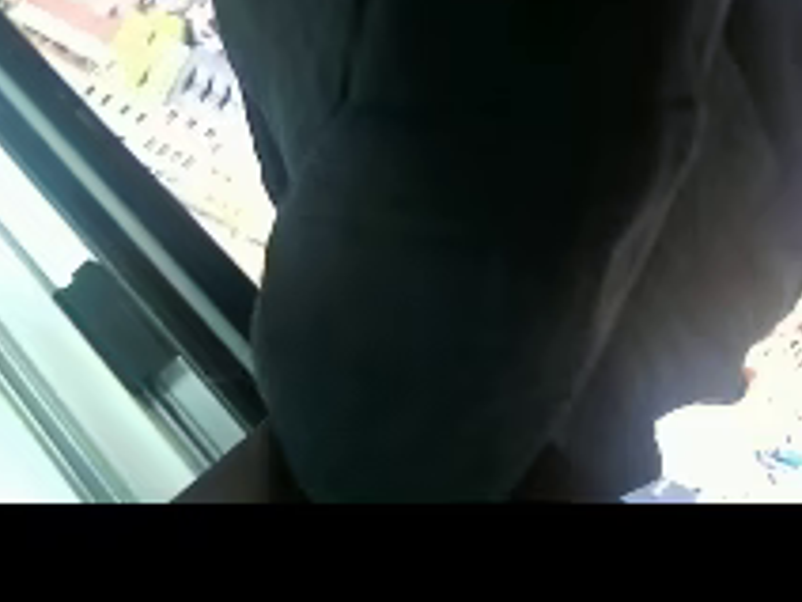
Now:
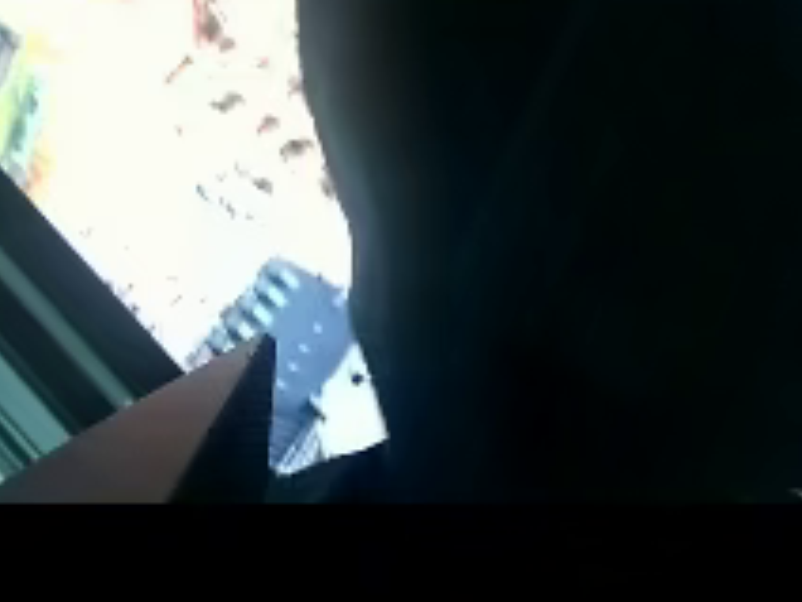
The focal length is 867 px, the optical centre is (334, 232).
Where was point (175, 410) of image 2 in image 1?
on the gripper
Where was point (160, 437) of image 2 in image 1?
on the gripper
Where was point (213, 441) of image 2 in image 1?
on the gripper
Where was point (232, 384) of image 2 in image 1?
on the gripper
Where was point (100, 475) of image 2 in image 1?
on the gripper
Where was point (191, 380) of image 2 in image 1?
on the gripper
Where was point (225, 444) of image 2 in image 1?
on the gripper
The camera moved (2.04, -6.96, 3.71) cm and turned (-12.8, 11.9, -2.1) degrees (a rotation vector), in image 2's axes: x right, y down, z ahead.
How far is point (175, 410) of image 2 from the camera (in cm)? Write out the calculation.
Same point in image 1: it moves with the camera, so can't triangulate
Depth by eye: about 12.8 cm
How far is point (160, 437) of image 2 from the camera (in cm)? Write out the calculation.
Same point in image 1: it moves with the camera, so can't triangulate
Depth by eye: about 11.8 cm
